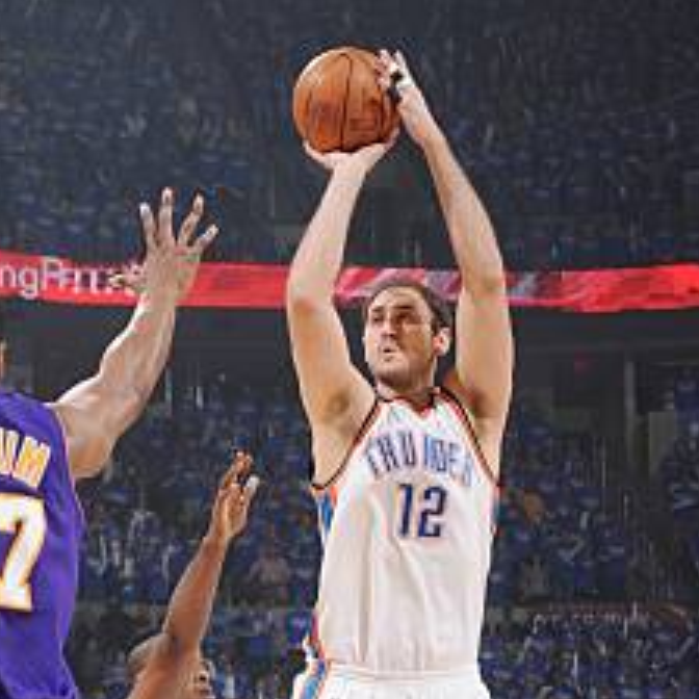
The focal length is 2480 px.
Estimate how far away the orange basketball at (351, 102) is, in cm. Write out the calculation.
Endpoints: (345, 45), (345, 154)
Real size ≈ 28.7 cm
Apparent size = 154 - 45 = 109 px
Distance from the camera = focal length * real size / apparent size = 2480 * 28.7 / 109 = 653.0 cm
